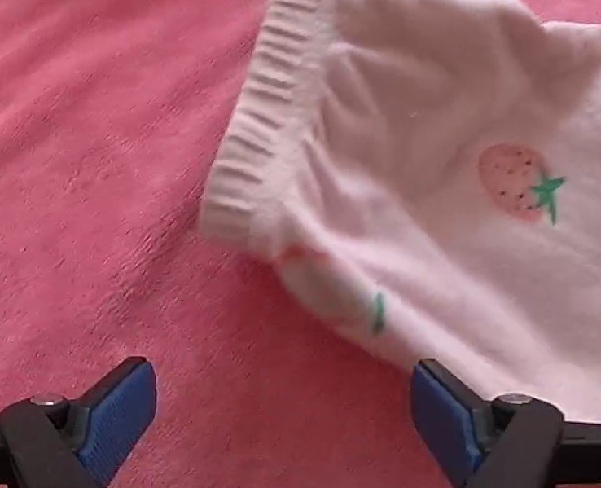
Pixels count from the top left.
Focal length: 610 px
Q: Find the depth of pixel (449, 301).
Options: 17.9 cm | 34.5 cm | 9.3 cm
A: 17.9 cm
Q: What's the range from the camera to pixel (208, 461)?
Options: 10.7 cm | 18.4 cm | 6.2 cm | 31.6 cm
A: 18.4 cm
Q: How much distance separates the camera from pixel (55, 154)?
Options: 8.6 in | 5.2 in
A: 8.6 in
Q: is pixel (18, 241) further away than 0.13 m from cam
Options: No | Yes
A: Yes
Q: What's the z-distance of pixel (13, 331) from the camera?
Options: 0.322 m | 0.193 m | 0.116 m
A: 0.193 m
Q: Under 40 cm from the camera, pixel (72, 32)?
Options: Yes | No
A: Yes
